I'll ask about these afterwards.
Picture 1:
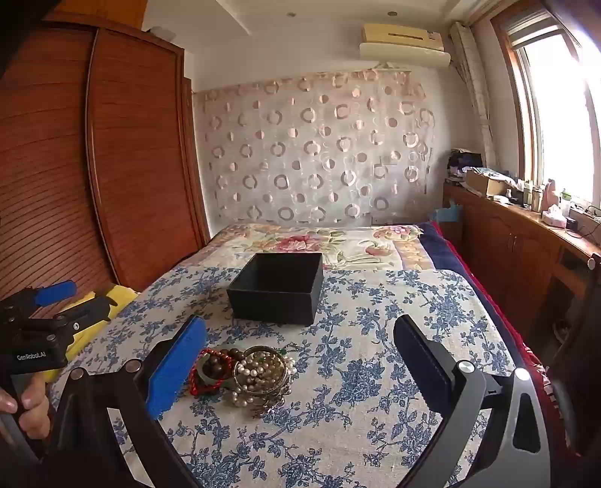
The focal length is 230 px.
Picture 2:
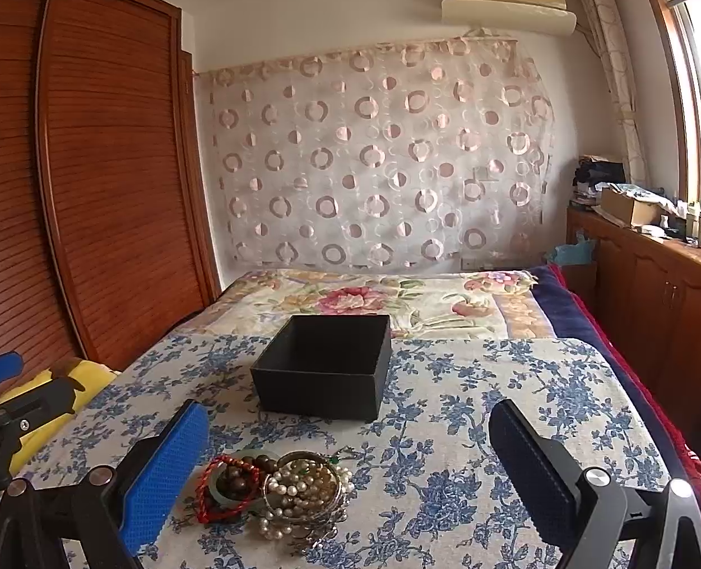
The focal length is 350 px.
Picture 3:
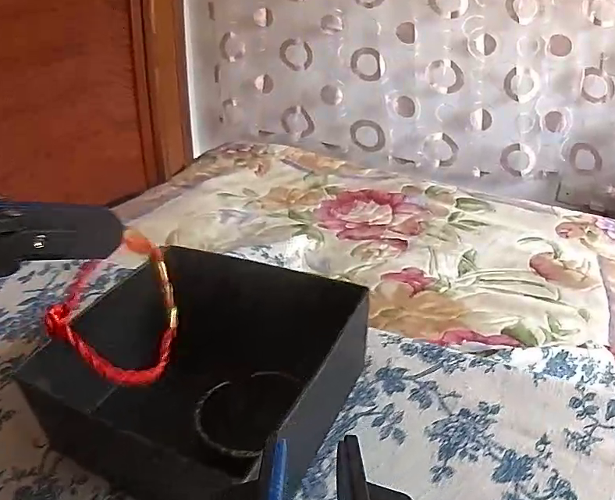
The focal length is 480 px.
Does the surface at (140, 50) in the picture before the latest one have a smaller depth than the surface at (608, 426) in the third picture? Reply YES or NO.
NO.

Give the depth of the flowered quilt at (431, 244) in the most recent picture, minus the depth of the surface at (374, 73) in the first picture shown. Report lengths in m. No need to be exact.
-0.6 m.

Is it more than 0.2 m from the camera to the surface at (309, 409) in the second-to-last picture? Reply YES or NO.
YES.

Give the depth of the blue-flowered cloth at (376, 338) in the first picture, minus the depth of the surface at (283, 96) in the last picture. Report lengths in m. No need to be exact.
-1.9 m.

